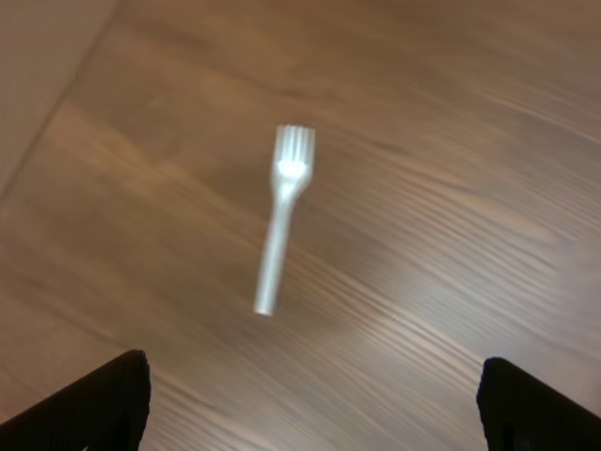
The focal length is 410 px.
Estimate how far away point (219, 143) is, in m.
0.389
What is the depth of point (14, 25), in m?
0.427
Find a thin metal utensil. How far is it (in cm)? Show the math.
Location: (292, 169)
Opposite edges: (273, 307), (297, 125)
Apparent size = √((297 − 273)² + (307 − 125)²) = 184 px
Real size ≈ 16.9 cm
Depth = focal length × real size / apparent size = 410 × 16.9 / 184 = 37.7 cm
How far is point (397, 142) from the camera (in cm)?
37.1
